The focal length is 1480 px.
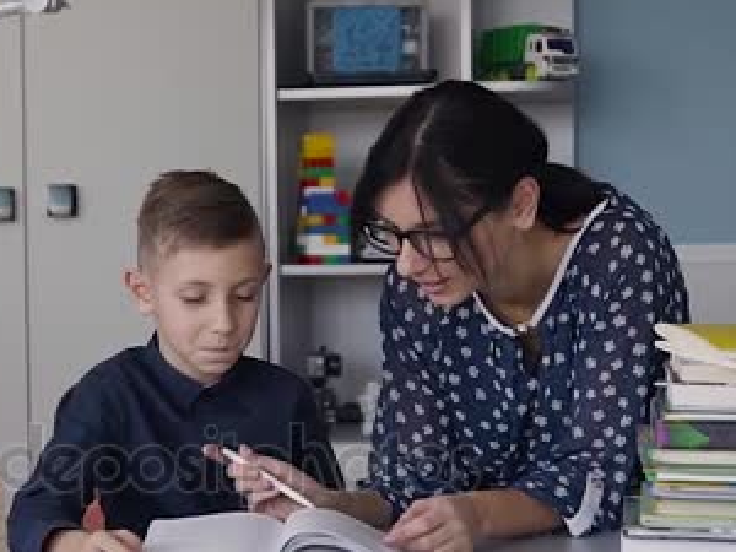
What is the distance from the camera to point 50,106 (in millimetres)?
2869

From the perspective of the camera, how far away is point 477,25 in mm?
3135

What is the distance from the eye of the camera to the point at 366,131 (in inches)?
126

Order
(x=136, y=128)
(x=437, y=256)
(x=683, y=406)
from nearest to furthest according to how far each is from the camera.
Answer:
(x=683, y=406)
(x=437, y=256)
(x=136, y=128)

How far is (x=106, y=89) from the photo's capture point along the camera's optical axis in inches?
113

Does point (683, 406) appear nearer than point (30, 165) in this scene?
Yes

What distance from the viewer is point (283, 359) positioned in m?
2.91

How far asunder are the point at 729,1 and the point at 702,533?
2028mm

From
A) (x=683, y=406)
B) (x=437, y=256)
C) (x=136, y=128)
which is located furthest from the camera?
(x=136, y=128)

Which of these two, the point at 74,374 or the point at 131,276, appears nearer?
the point at 131,276

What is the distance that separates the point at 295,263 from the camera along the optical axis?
9.61 feet

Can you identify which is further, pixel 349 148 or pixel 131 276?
pixel 349 148

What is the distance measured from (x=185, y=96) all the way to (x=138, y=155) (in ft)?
0.48

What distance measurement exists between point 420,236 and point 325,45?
1407 mm

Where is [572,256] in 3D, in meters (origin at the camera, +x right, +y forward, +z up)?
(0.22, 1.65, 0.02)

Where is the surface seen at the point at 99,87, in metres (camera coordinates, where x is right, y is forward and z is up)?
(-0.52, 2.86, 0.37)

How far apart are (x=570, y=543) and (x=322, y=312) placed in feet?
5.93

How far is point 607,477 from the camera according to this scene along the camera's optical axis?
1514mm

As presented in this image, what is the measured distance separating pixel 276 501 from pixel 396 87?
1.51 meters

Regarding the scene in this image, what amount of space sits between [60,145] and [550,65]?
960 mm

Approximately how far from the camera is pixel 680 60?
10.3 feet

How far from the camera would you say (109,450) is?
161 centimetres

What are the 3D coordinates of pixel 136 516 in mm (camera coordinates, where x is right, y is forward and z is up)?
(-256, 1615, -267)
